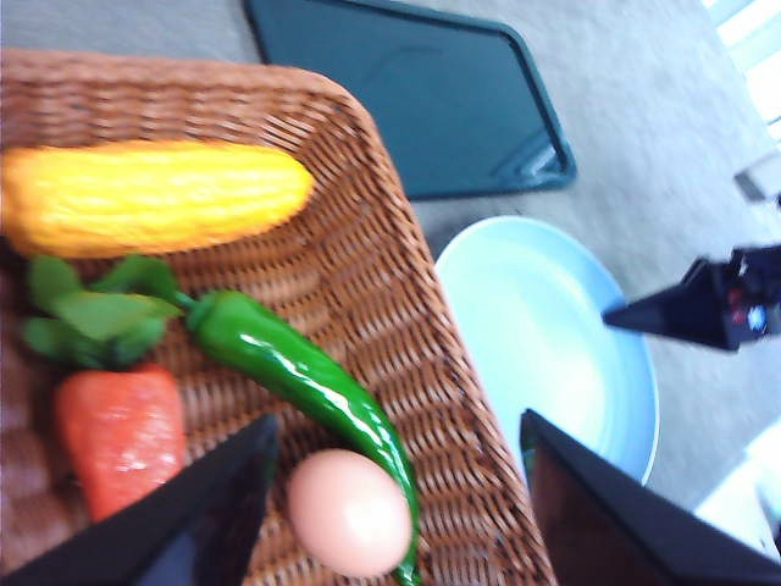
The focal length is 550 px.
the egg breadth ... 5.9 cm.
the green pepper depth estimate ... 24.3 cm.
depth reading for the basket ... 27.8 cm.
